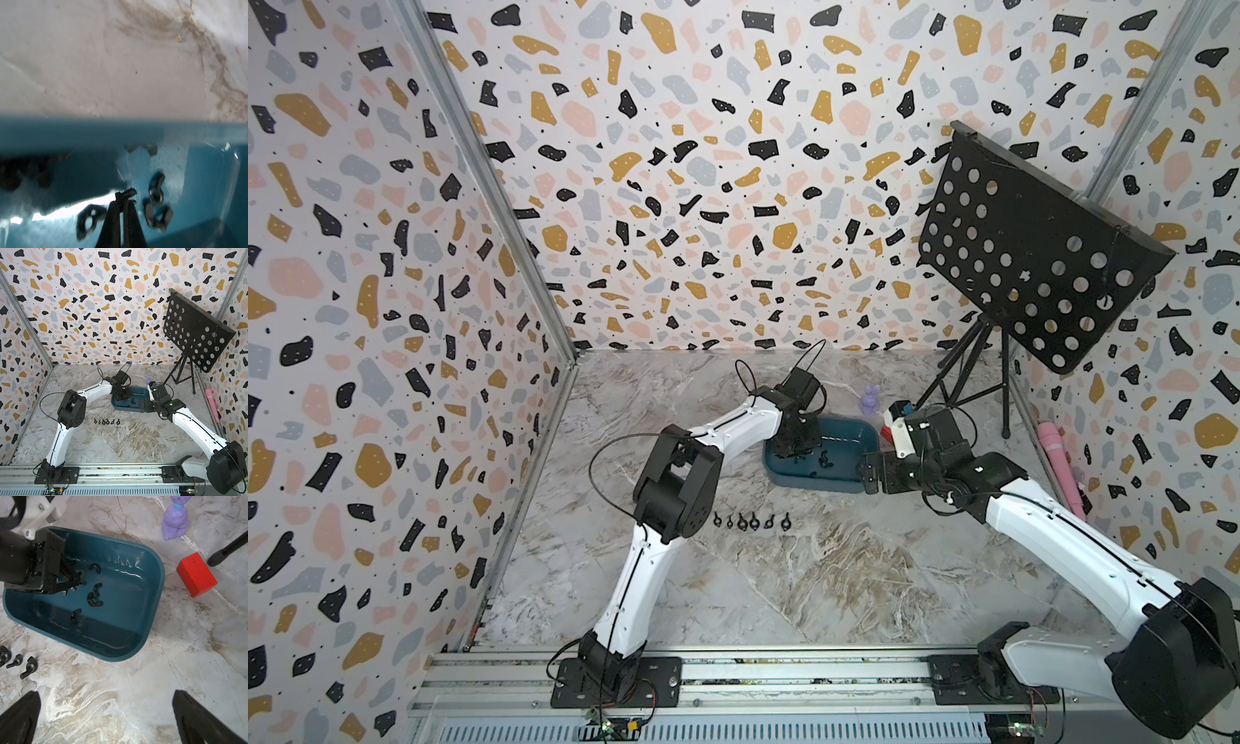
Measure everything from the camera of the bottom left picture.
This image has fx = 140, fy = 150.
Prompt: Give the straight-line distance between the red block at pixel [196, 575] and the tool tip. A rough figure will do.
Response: 22 cm

